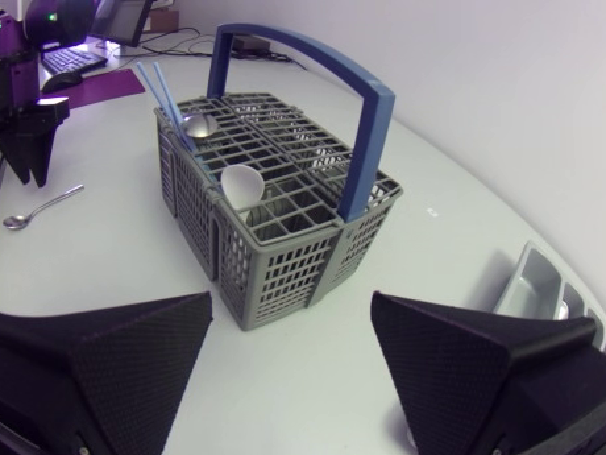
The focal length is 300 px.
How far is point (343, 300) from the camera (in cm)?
29.6
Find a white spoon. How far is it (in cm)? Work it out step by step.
Position in the image: (243, 186)
Opposite edges: (230, 165), (255, 206)
Apparent size = sqrt((255 - 230)^2 + (206 - 165)^2) = 48 px
Physical size ≈ 2.9 cm
Distance from the camera = focal length * physical size / apparent size = 300 * 2.9 / 48 = 18.1 cm
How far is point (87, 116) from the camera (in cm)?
47.2
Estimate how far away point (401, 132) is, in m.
0.681
